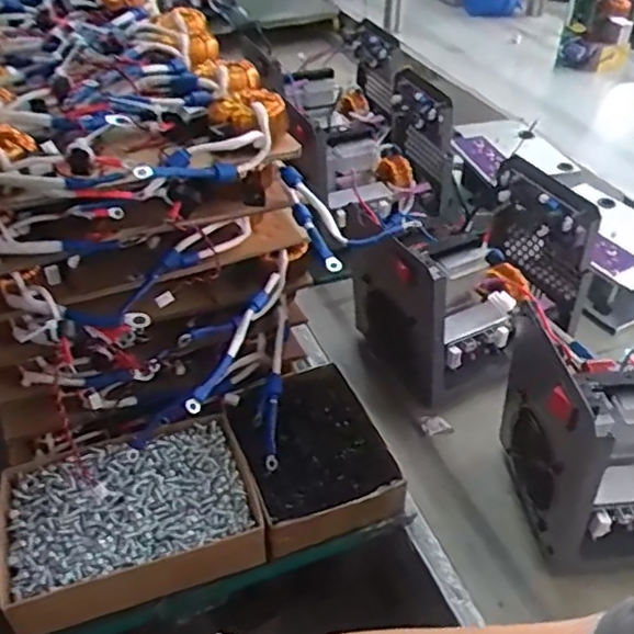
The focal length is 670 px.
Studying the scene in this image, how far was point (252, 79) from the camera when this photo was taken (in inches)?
24.57

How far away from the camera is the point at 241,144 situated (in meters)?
0.53

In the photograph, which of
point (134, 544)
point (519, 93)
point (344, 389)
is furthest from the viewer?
point (519, 93)

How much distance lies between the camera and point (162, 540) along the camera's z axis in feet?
1.86

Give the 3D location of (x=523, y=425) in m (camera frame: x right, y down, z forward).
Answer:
(0.182, 0.095, 0.591)

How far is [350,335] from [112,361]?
33.5 cm

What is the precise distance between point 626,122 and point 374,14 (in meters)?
0.68

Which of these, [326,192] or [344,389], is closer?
[344,389]

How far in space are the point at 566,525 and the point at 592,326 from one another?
33.5cm

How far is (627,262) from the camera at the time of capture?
0.84 m

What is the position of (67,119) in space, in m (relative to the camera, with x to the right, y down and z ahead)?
(-0.203, -0.161, 0.546)

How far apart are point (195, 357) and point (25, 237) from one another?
20.3cm

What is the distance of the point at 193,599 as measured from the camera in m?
0.58

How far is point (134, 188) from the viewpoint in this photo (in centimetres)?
51.1

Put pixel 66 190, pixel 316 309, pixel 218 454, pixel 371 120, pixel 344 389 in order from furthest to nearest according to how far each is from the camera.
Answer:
pixel 371 120 > pixel 316 309 > pixel 344 389 > pixel 218 454 > pixel 66 190

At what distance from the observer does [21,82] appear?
58.3 cm

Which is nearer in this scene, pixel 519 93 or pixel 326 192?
pixel 326 192

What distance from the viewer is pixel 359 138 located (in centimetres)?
96.4

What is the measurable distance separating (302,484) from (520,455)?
0.20 m

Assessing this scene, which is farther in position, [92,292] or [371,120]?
[371,120]

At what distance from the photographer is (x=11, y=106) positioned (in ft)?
1.73

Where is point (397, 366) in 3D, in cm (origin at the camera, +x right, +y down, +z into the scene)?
(8.9, 5.5, 74.0)

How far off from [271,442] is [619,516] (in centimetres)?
30.4
